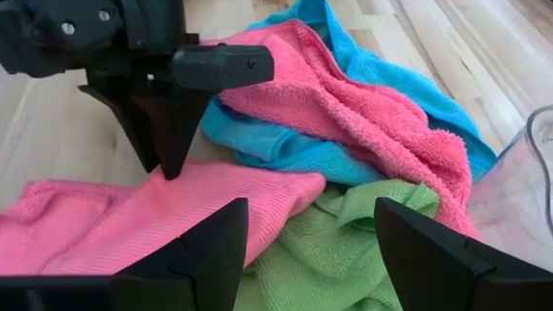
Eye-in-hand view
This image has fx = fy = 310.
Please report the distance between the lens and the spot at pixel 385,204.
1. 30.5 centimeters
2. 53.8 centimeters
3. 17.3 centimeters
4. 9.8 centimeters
4
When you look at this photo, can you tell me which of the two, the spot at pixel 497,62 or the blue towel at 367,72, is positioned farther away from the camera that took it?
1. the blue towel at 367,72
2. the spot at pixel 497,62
2
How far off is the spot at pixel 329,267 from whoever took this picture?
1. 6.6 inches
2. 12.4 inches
1
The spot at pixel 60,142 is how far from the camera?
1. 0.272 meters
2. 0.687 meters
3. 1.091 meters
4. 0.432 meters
1
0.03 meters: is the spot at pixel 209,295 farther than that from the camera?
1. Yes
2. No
1
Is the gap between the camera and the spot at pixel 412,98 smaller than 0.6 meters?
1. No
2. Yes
2
